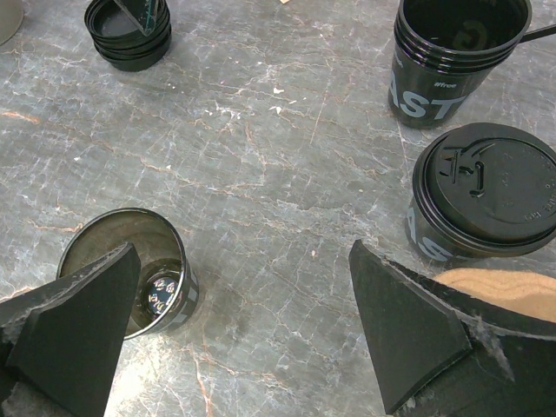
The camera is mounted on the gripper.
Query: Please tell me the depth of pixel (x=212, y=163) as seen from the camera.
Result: That's 14.7 inches.
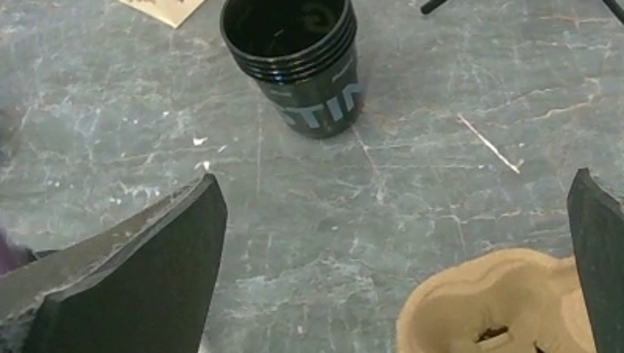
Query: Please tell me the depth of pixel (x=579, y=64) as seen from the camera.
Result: That's 20.0 inches.
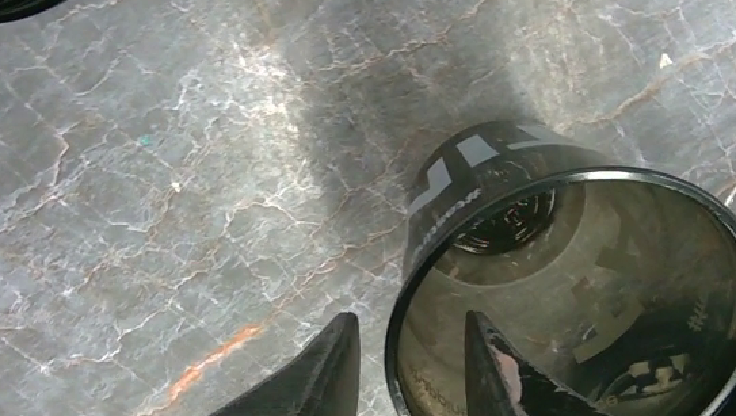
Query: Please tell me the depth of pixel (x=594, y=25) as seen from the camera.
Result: That's 7.6 inches.
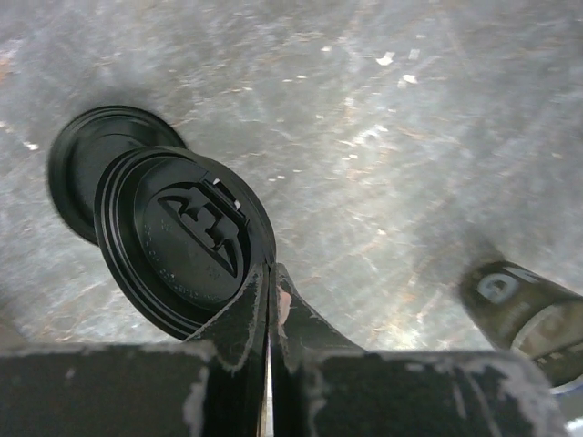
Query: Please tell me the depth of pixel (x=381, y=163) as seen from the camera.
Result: That's 12.9 inches.
